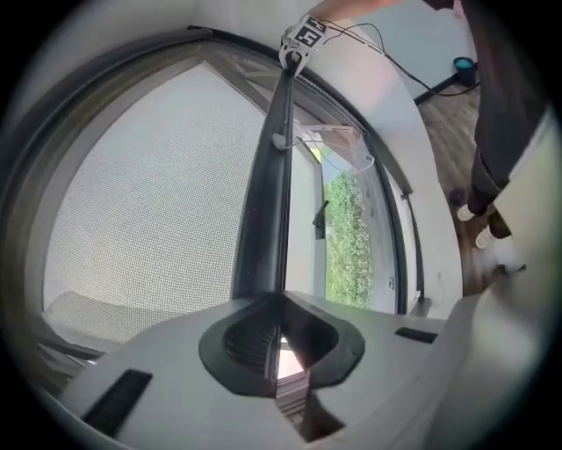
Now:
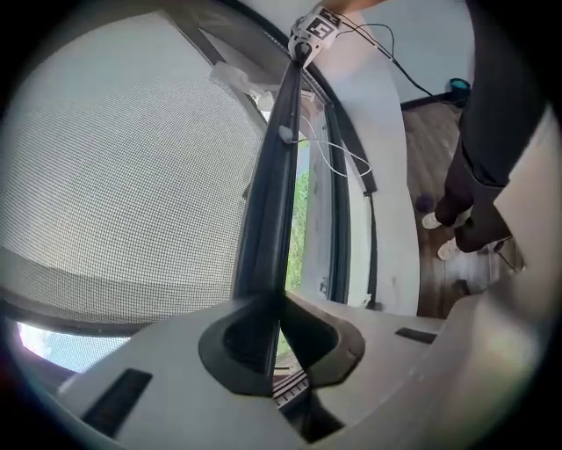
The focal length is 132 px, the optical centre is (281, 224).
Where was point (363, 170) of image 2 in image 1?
[397, 178]
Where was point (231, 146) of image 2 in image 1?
[298, 184]
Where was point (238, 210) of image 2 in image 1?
[311, 234]
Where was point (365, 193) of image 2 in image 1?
[402, 196]
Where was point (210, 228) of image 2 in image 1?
[299, 252]
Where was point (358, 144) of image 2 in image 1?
[391, 158]
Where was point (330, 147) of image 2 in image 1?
[378, 178]
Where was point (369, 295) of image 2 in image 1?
[418, 292]
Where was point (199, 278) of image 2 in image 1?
[297, 290]
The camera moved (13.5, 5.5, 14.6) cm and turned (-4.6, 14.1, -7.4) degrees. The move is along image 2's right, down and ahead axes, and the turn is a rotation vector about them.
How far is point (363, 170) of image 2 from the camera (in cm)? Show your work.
In image 1: (397, 178)
Lens distortion: too large to triangulate
Depth by eye ≈ 78.8 cm
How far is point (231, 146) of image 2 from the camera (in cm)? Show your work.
In image 1: (298, 184)
Lens distortion: too large to triangulate
Depth by eye ≈ 40.8 cm
